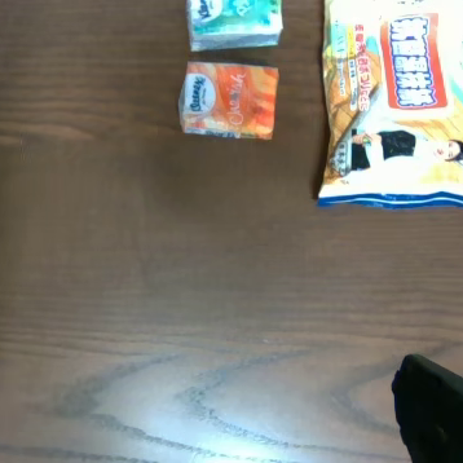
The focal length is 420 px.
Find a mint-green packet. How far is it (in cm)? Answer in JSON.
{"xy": [232, 22], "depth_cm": 32.9}
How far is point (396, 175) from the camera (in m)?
0.304
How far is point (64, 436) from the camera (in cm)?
32.8
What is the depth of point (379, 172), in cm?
30.5
